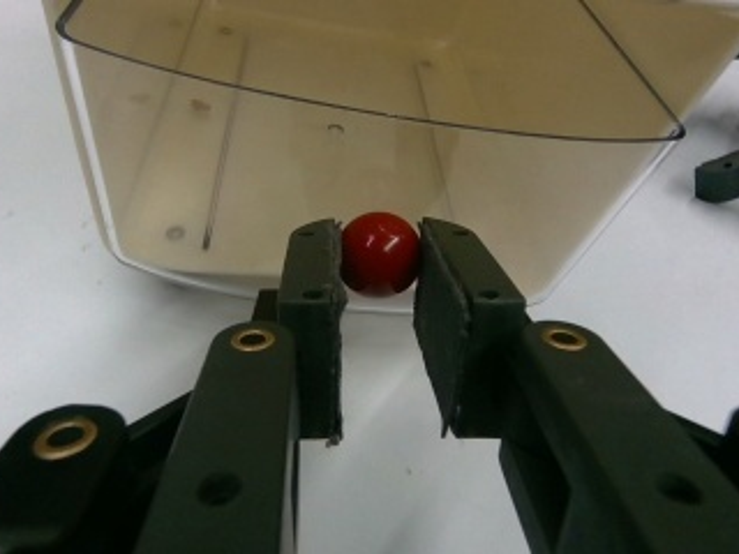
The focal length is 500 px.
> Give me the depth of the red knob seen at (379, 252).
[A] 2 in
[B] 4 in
B
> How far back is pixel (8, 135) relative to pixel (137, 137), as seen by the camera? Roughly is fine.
3 in
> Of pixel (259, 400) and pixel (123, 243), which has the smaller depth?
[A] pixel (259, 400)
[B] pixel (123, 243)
A
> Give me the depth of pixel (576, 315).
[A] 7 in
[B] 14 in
A
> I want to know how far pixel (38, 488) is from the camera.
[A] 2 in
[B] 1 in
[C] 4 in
A
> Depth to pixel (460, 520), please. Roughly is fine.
5 in
